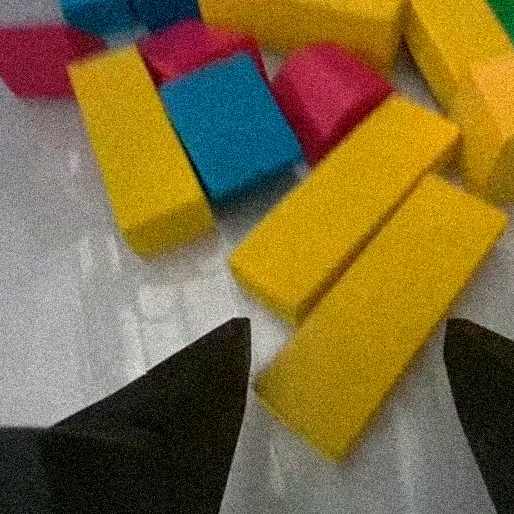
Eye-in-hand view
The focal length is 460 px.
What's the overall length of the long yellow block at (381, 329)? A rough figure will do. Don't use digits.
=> Eight centimetres.
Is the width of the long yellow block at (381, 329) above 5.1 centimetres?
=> No.
